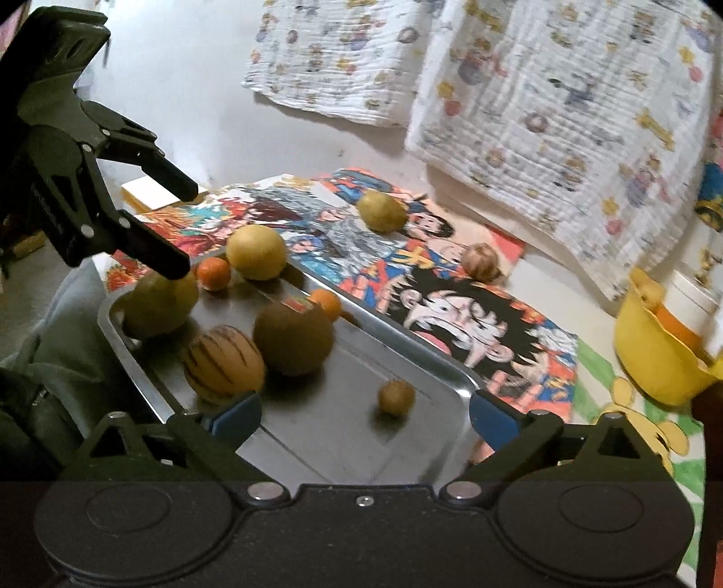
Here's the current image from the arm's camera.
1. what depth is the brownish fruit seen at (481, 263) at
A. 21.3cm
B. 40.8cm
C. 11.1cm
B. 40.8cm
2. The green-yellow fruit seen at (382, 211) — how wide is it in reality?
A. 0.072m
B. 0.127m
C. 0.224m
A. 0.072m
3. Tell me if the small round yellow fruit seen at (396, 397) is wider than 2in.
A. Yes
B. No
B. No
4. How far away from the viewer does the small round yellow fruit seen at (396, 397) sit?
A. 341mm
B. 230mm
B. 230mm
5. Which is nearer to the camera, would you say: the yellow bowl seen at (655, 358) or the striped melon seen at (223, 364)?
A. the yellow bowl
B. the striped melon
B. the striped melon
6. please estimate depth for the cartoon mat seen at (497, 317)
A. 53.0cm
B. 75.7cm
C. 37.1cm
C. 37.1cm
